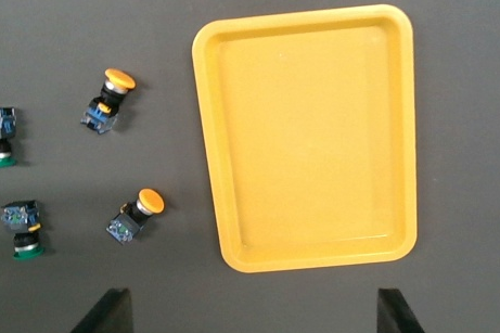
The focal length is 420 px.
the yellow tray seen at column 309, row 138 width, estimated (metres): 0.266
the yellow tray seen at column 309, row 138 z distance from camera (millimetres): 557
